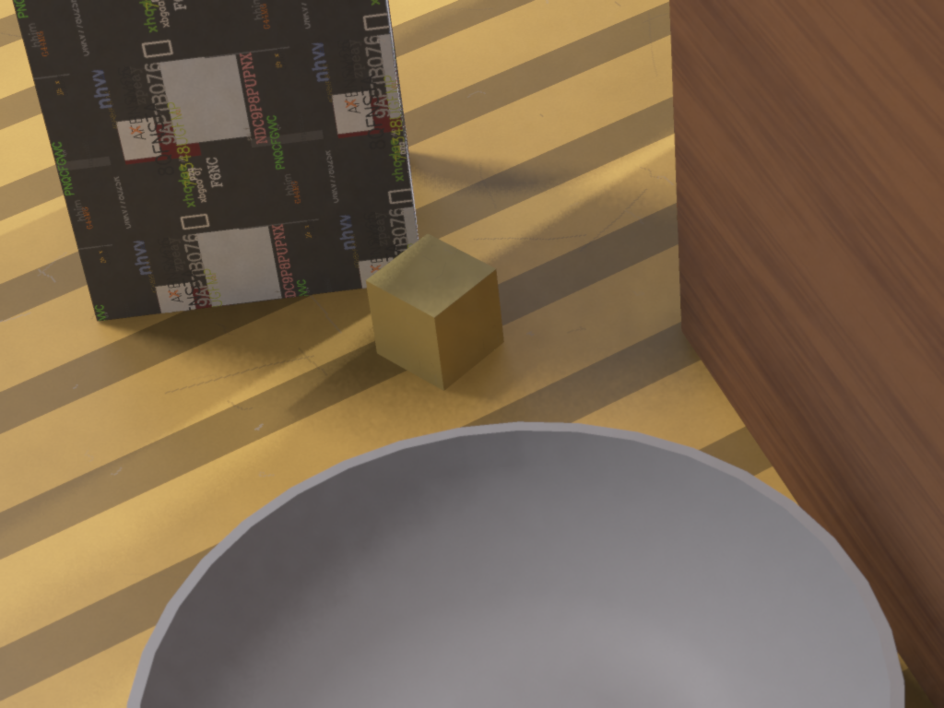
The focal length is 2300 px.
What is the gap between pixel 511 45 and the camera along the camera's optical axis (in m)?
0.753

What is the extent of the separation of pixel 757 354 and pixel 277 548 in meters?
0.133

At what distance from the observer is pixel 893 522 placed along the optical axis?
527mm

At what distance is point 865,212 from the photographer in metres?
0.489

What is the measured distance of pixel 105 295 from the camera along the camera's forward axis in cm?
66.1

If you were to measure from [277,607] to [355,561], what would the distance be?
0.023 metres

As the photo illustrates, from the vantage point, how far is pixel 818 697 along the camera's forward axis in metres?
0.518

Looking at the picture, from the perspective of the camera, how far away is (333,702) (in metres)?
0.545

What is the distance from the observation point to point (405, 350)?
2.084 ft

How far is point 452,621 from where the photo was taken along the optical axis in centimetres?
56.0

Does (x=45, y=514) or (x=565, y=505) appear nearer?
(x=565, y=505)

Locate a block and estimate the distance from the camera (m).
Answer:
(435, 311), 0.617 m

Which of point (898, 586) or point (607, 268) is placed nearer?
point (898, 586)

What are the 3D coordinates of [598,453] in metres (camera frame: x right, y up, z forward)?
(0.031, -0.024, 0.559)

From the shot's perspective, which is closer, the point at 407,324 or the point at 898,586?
the point at 898,586

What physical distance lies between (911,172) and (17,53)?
1.320 ft

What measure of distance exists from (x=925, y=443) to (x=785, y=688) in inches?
2.76

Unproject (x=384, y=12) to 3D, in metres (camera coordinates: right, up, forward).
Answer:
(-0.023, 0.090, 0.605)
